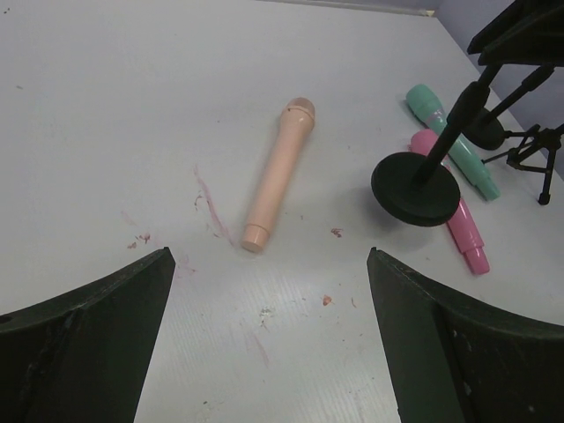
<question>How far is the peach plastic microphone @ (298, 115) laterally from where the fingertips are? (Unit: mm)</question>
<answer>25 mm to the right</answer>
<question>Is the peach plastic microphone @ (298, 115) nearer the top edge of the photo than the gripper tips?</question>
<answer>yes</answer>
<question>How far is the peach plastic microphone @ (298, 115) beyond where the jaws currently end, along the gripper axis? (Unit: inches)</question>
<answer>12.5 in</answer>
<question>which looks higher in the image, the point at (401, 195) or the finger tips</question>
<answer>the point at (401, 195)</answer>
